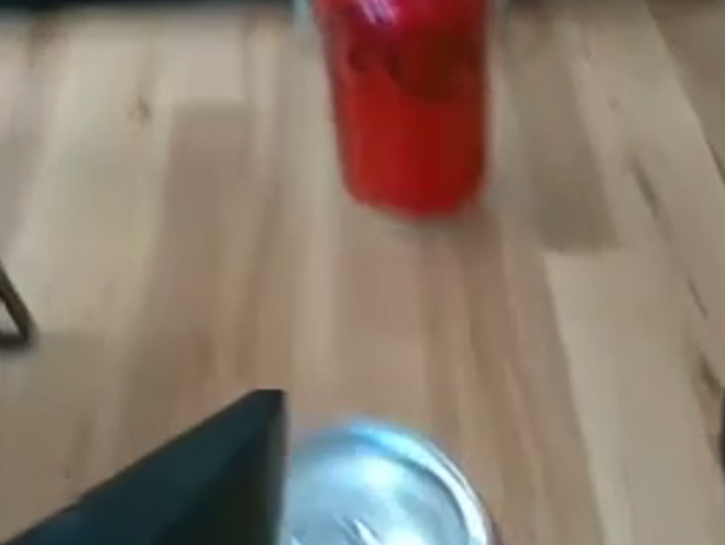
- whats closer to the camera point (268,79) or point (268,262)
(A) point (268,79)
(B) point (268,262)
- B
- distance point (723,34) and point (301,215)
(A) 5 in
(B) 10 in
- B
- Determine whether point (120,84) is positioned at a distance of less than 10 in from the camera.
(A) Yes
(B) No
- B
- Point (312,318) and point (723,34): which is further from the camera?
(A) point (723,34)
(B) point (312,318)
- A
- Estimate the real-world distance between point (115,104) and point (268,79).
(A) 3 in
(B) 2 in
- A
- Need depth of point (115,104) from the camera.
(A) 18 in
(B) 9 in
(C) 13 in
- A
